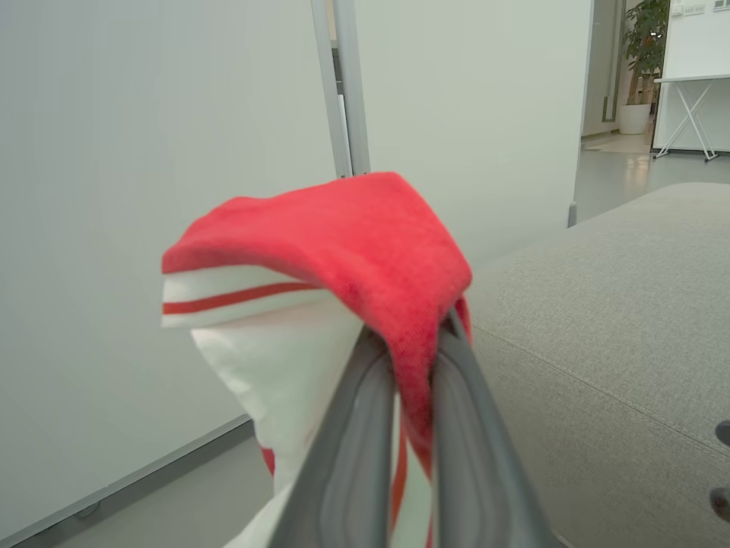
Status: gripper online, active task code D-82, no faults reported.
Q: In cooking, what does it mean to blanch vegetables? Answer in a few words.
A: Boil briefly, then cool in ice water
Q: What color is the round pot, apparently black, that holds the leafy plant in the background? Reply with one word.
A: White
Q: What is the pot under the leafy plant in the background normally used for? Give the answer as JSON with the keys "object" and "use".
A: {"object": "plant pot", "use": "holding soil and a growing plant"}
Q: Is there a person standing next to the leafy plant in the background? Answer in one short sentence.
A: No, nobody is standing next to the plant.
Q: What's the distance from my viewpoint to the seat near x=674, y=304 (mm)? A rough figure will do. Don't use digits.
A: four hundred twenty-nine millimetres
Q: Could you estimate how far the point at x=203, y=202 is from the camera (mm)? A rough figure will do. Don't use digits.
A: six hundred twenty-seven millimetres
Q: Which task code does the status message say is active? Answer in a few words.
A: Task code D-82
